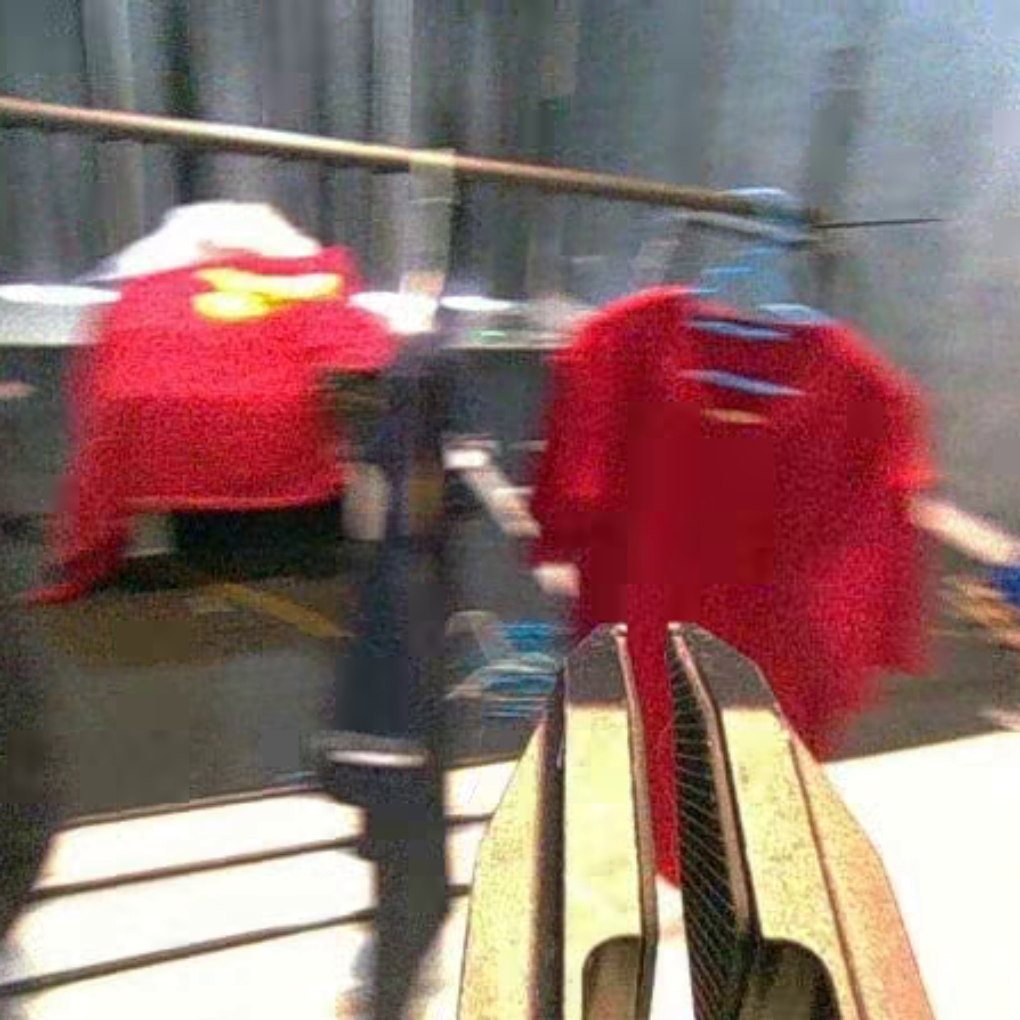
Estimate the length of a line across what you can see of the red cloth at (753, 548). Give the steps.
Real span: about 35.8 cm
Edge pixels: (578, 616), (929, 480)
Span in pixels = sqrt((929 - 578)^2 + (616 - 480)^2) = 376 px
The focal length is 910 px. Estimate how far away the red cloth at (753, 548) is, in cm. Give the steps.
Distance from the camera = focal length * real span / span in pixels = 910 * 35.8 / 376 = 86.6 cm
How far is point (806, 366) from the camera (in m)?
0.81
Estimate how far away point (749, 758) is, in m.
0.08
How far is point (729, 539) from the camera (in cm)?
86.0
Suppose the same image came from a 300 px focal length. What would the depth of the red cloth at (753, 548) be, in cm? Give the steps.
Distance from the camera = focal length * real span / span in pixels = 300 * 35.8 / 376 = 28.6 cm
